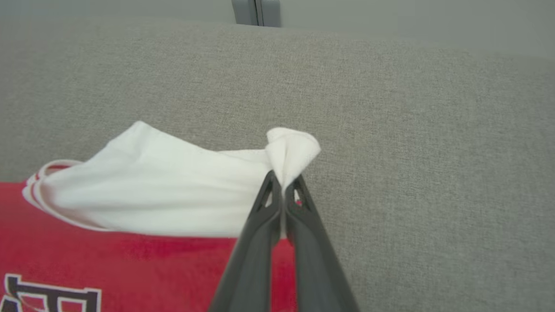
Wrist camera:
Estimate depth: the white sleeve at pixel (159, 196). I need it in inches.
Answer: 5.0 inches
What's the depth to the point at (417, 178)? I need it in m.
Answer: 0.186 metres
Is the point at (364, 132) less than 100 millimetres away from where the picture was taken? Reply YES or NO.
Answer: NO
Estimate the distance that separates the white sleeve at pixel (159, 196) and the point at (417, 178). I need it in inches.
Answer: 7.2 inches
